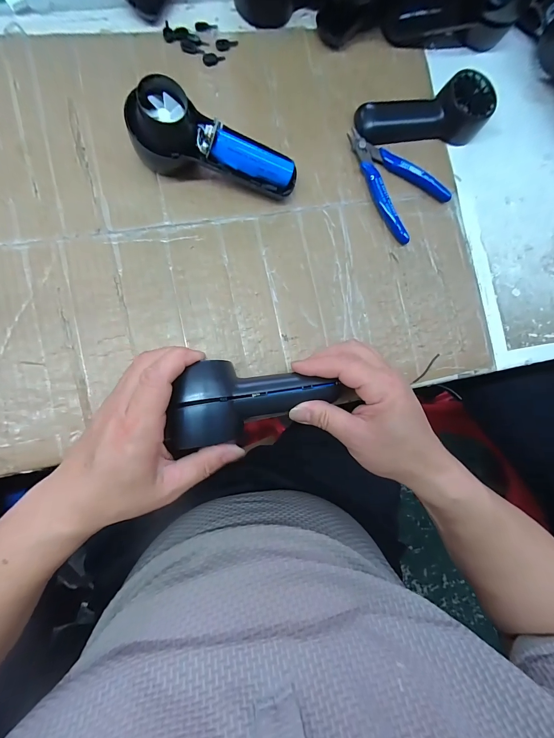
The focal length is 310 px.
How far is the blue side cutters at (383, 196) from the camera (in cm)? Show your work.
Edges: (352, 128), (405, 244)
True size ≈ 13.5 cm
Apparent size = sqrt((405 - 352)^2 + (244 - 128)^2) = 128 px
Depth = focal length * true size / apparent size = 310 * 13.5 / 128 = 32.7 cm
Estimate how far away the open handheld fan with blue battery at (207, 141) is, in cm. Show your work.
Edges: (129, 94), (282, 198)
True size ≈ 16.5 cm
Apparent size = sqrt((282 - 129)^2 + (198 - 94)^2) = 185 px
Depth = focal length * true size / apparent size = 310 * 16.5 / 185 = 27.6 cm
